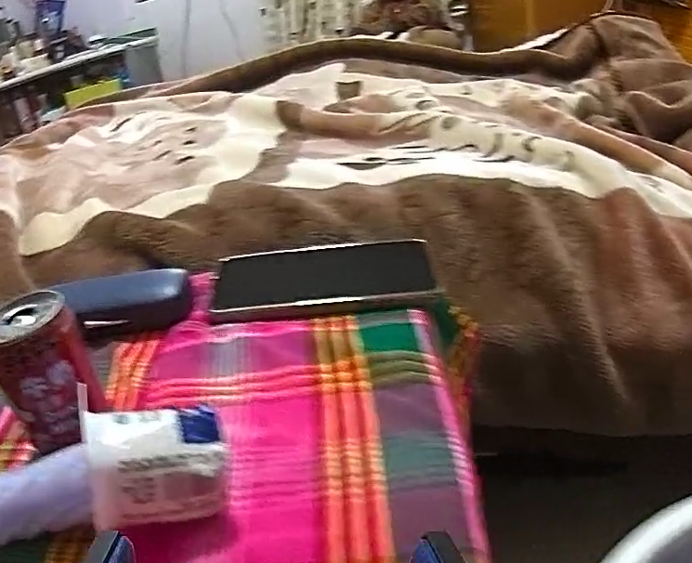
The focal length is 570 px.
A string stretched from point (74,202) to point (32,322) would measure 0.657 m.
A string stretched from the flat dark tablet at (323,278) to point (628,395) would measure 0.369 m.
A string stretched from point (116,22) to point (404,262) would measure 2.524 m.
